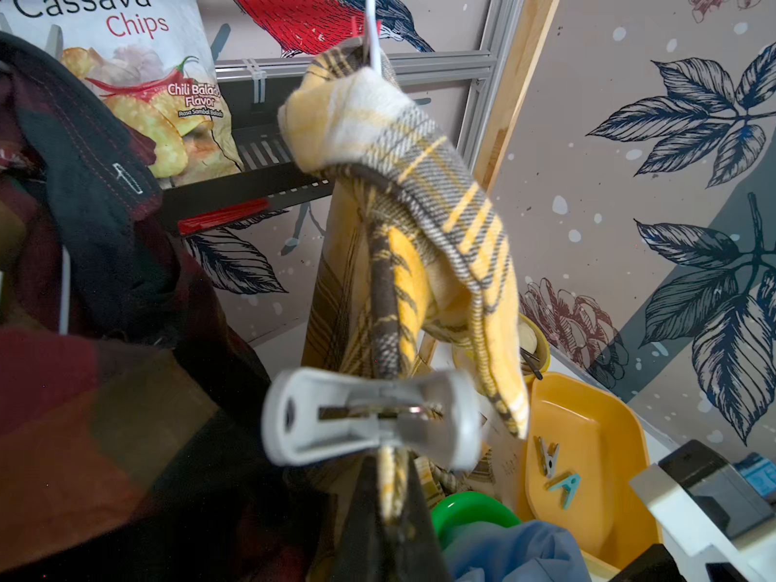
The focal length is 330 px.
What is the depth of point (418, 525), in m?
0.067
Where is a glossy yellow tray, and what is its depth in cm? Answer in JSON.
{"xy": [580, 417], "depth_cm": 56.4}
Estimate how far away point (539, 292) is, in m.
0.729
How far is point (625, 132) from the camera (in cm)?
50.9
